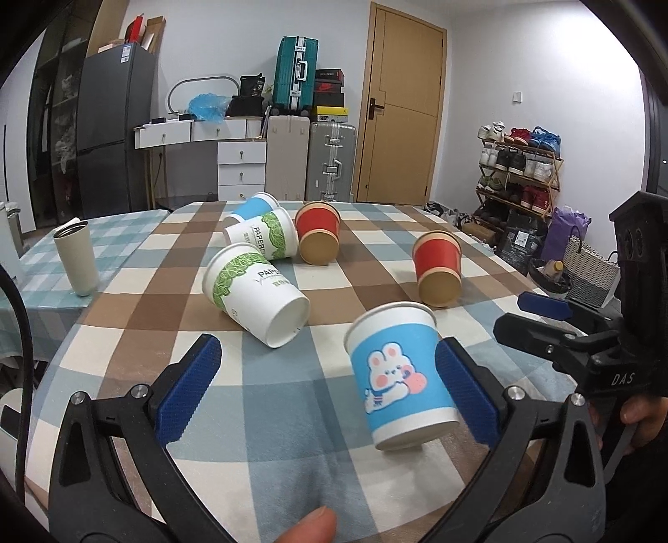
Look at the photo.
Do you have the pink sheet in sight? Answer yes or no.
No.

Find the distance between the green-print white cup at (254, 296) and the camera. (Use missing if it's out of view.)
0.23m.

